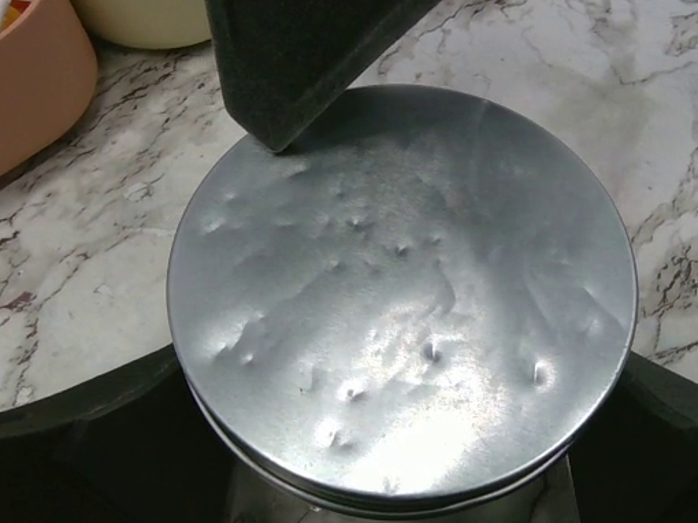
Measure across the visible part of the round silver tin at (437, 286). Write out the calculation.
Physical span: about 7.8 cm
Edges: (197, 396), (613, 206)
Apparent span = sqrt((613 - 197)^2 + (396 - 206)^2) = 457 px
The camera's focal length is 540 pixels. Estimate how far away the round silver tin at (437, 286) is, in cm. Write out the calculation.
Depth = focal length * physical span / apparent span = 540 * 7.8 / 457 = 9.2 cm
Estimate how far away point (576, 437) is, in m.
0.08
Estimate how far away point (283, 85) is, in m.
0.09
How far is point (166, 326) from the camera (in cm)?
15.2
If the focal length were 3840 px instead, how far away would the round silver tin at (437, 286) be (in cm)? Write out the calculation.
Depth = focal length * physical span / apparent span = 3840 * 7.8 / 457 = 65.5 cm
